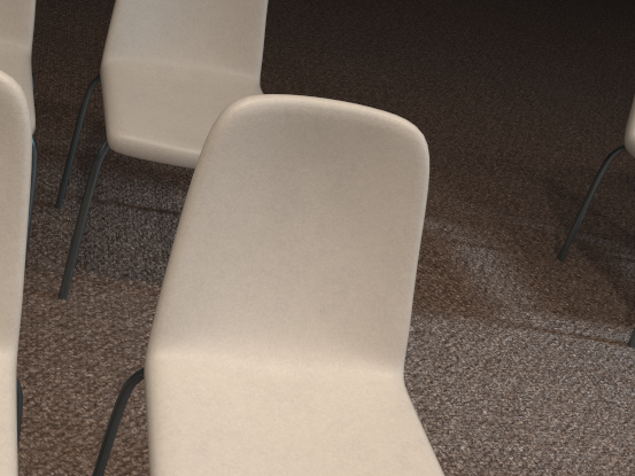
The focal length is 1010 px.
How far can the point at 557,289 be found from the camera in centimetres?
318

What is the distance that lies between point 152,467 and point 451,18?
432 centimetres

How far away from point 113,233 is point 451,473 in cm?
106

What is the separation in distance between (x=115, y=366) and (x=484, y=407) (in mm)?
889

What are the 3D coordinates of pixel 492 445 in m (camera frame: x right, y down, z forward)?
(0.39, 0.45, 2.48)

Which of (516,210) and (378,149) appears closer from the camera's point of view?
(378,149)

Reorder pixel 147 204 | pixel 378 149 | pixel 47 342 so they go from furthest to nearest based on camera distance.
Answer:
1. pixel 147 204
2. pixel 47 342
3. pixel 378 149

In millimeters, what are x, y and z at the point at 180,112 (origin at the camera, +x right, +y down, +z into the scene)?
(-336, -302, 2475)

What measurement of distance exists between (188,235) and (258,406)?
283 millimetres

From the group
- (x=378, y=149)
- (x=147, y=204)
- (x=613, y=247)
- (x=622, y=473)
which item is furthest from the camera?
(x=613, y=247)

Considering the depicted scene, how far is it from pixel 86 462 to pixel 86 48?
2.12m

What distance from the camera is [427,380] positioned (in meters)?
2.62

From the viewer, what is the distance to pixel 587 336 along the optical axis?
3.00m

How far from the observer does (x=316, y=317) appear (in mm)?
1751

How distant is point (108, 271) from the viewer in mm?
2633

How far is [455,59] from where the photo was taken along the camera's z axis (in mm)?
4834

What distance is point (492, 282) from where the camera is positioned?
10.2 feet

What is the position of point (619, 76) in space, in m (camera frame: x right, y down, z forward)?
(1.55, -0.83, 5.26)

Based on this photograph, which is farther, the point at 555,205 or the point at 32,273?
the point at 555,205

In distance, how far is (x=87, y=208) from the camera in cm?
237

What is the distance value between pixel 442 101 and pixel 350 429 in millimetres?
2815

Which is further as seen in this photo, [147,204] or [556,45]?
[556,45]

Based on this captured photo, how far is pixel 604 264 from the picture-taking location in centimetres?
340
